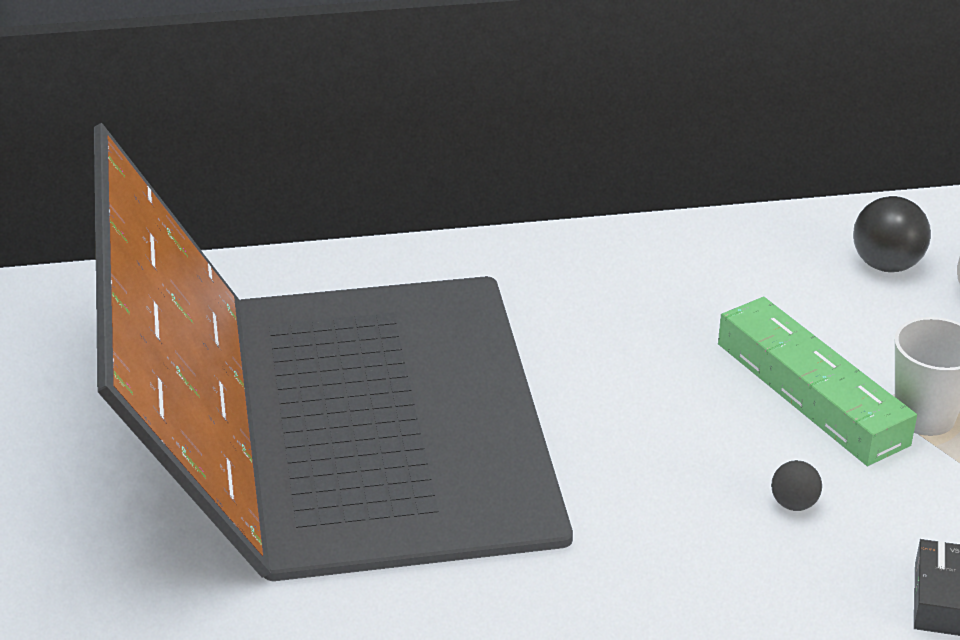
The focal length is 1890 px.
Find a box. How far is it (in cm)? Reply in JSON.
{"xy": [817, 381], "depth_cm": 156.5}
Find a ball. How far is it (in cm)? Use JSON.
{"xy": [796, 485], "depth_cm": 146.5}
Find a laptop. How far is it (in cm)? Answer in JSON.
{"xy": [319, 402], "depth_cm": 157.4}
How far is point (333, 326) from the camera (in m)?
1.660
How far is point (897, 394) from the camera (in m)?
1.561
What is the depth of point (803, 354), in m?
1.594
